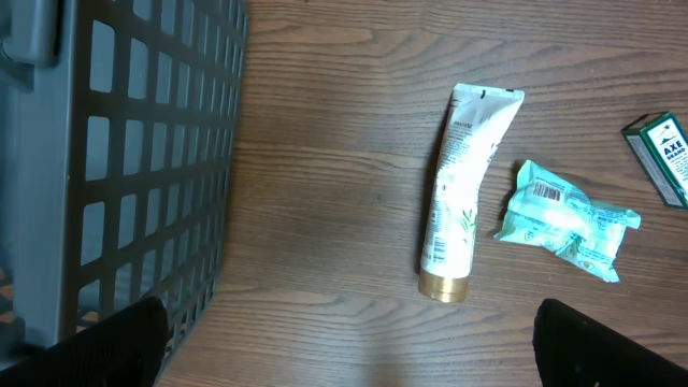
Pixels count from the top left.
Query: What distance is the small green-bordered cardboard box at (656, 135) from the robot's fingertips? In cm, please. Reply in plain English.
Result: The small green-bordered cardboard box is 37.6 centimetres away.
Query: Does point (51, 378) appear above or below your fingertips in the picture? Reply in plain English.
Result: Point (51, 378) appears below the fingertips in the picture.
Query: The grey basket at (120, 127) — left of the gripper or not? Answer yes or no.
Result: yes
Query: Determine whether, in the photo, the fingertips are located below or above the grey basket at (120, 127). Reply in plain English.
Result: In the photo, the fingertips are below the grey basket at (120, 127).
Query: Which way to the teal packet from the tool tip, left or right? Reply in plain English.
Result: Easy: right.
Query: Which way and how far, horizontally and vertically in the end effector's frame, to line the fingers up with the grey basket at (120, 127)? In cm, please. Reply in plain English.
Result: Shift 9.8 centimetres left and 3.2 centimetres up.
